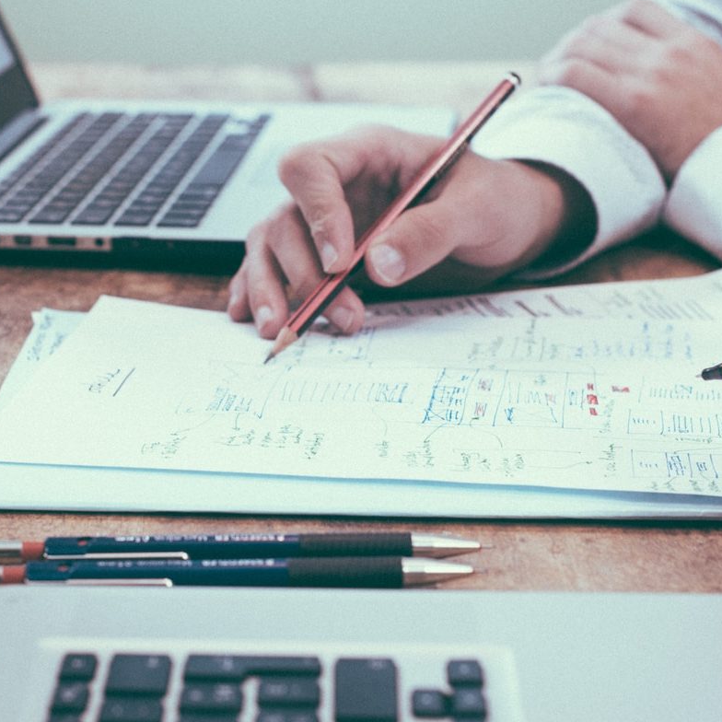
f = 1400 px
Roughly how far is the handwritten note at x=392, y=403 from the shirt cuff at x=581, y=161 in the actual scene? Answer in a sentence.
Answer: It comes to 17.7 cm.
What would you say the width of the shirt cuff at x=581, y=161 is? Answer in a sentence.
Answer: It measures about 7.7 cm.
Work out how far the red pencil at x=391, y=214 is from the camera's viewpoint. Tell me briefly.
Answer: Around 51.9 cm.
